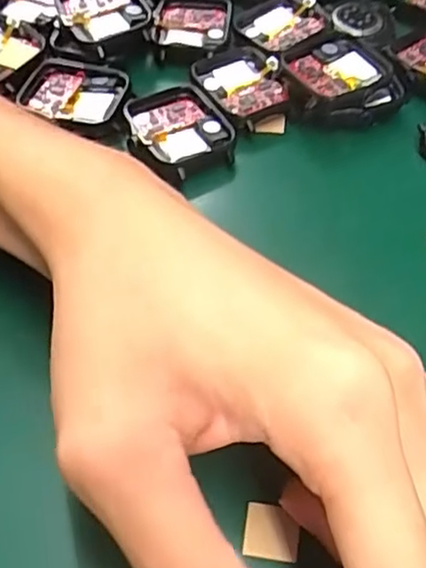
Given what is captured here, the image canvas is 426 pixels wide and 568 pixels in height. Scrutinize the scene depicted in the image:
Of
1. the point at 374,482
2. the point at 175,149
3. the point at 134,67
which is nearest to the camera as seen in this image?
the point at 374,482

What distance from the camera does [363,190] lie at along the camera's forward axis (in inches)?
11.12

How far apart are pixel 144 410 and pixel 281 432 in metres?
0.031

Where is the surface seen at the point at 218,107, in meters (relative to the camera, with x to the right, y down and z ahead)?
(0.003, -0.075, 0.282)

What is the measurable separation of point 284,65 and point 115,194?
0.445ft

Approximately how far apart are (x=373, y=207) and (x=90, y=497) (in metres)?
0.189

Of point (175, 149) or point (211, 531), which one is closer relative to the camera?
point (211, 531)

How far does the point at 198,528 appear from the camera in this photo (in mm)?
136

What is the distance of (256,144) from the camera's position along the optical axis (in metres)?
0.281

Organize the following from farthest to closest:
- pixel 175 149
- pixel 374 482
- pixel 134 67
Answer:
pixel 134 67, pixel 175 149, pixel 374 482

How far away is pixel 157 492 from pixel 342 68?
0.217m

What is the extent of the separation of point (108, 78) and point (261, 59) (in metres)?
0.071

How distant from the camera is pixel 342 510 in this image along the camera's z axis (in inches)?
5.21

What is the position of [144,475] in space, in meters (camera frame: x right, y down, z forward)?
(-0.015, 0.041, 0.137)

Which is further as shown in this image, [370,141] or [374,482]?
[370,141]

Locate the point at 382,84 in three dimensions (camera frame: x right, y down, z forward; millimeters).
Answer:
(72, -85, 279)

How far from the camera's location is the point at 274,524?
18.3cm

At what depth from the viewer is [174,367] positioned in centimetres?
14.5

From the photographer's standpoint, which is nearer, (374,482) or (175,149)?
(374,482)

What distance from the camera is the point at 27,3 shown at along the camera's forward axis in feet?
1.066

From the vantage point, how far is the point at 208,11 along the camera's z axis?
1.049 feet

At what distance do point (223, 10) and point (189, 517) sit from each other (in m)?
0.258

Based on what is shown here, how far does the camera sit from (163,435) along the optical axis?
0.143 m
